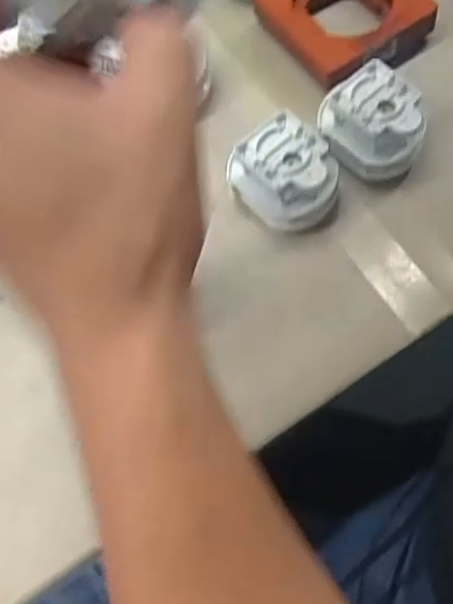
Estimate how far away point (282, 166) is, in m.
0.390
